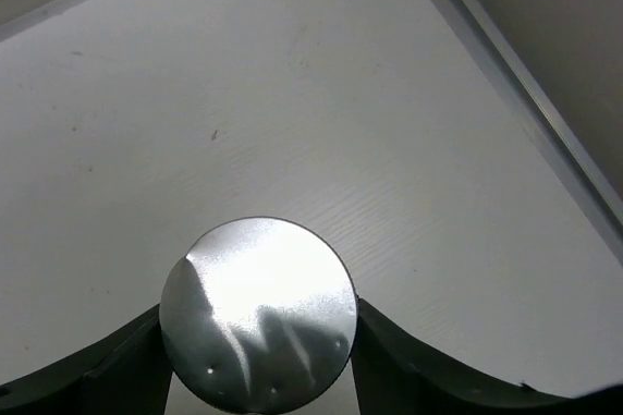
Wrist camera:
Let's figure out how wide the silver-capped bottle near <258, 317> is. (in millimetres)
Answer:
That'd be about 55 mm.
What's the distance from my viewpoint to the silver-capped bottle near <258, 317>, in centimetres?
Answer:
Somewhere near 11.6 cm.
